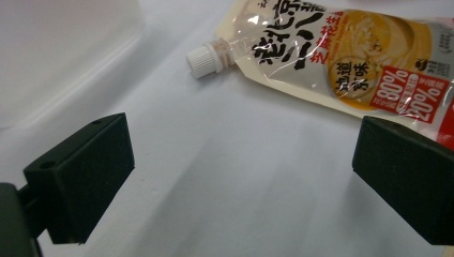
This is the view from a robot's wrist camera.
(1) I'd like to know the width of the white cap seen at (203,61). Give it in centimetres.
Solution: Just about 1.8 cm.
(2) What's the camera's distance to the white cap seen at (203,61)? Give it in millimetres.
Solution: 144 mm, roughly.
